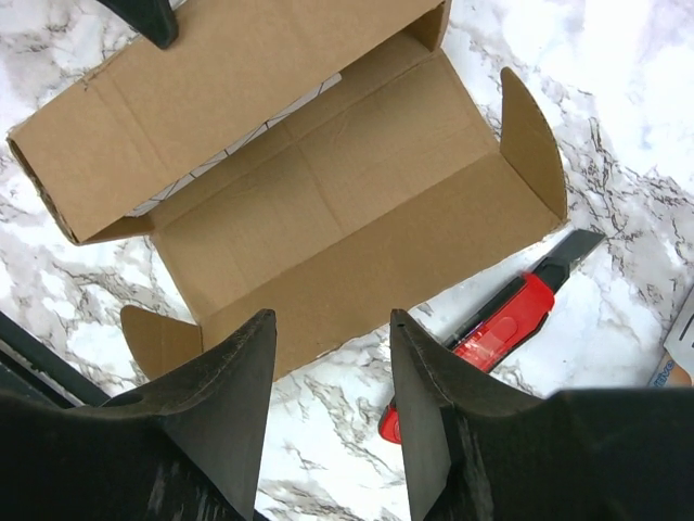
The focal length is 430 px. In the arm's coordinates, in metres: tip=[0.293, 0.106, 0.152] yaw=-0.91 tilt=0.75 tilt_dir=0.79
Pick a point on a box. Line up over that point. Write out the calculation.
Box: at (382, 194)
Going straight down, the gripper lands at: (360, 271)
Offset right in the image ≈ 0.012 m
Offset up in the image ≈ 0.046 m
Image right, in the arm's axes = (cos(yaw), sin(yaw)) = (cos(-0.91), sin(-0.91)) = (0.614, -0.790)
Image up, in the arm's axes = (-sin(yaw), cos(yaw)) = (0.790, 0.614)
Move = offset right × image right + offset up × image up = 0.012 × (0.614, -0.790) + 0.046 × (0.790, 0.614) = (0.044, 0.019) m
New position = tip + move = (0.293, 0.106) + (0.044, 0.019) = (0.337, 0.125) m
Length of the move = √(0.044² + 0.019²) = 0.048 m
Lined up to begin with (within 0.02 m)? 0.048 ≥ 0.02, so no
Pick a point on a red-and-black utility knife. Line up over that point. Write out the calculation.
Red-and-black utility knife: at (516, 312)
Going straight down, the gripper lands at: (360, 271)
Offset right in the image ≈ 0.096 m
Offset up in the image ≈ -0.026 m
Image right, in the arm's axes = (cos(yaw), sin(yaw)) = (cos(-0.91), sin(-0.91)) = (0.614, -0.790)
Image up, in the arm's axes = (-sin(yaw), cos(yaw)) = (0.790, 0.614)
Move = offset right × image right + offset up × image up = 0.096 × (0.614, -0.790) + (-0.026) × (0.790, 0.614) = (0.038, -0.092) m
New position = tip + move = (0.293, 0.106) + (0.038, -0.092) = (0.331, 0.014) m
Length of the move = √(0.038² + (-0.092)²) = 0.100 m
Lined up to begin with (within 0.02 m)? 0.100 ≥ 0.02, so no
